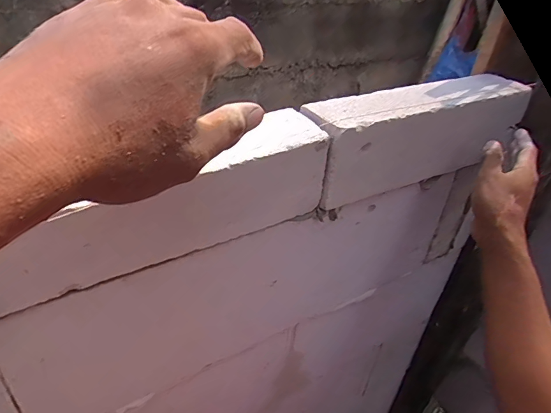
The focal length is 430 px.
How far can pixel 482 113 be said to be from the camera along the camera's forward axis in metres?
0.578

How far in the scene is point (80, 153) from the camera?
0.502ft

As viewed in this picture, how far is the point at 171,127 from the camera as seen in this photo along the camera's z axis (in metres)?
0.181

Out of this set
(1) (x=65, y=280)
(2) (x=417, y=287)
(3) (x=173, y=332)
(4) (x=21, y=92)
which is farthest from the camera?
(2) (x=417, y=287)

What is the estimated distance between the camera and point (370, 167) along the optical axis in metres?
0.495

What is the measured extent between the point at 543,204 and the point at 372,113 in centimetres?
39.8

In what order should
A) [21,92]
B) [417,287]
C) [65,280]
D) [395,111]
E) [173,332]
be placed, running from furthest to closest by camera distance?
[417,287], [173,332], [395,111], [65,280], [21,92]

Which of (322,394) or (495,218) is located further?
(322,394)

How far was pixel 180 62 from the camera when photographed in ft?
0.597

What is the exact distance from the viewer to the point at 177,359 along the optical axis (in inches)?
21.84

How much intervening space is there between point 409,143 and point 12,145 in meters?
0.478

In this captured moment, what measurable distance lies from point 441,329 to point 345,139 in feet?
2.025

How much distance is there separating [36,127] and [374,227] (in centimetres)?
49.3

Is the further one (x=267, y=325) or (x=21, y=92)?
(x=267, y=325)

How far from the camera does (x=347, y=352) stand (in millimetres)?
747

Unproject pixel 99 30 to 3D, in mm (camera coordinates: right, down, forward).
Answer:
(-71, -72, 173)

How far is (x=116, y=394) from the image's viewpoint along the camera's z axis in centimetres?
54.0

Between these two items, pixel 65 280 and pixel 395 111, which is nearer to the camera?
pixel 65 280

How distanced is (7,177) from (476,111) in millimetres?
574

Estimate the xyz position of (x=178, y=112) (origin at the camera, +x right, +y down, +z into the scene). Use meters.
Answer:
(-0.041, -0.040, 0.182)

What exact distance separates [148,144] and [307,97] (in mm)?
2251

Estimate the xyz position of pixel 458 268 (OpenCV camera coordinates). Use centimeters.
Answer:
(34.2, 11.5, 79.6)

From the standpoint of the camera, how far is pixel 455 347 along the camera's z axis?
36.49 inches
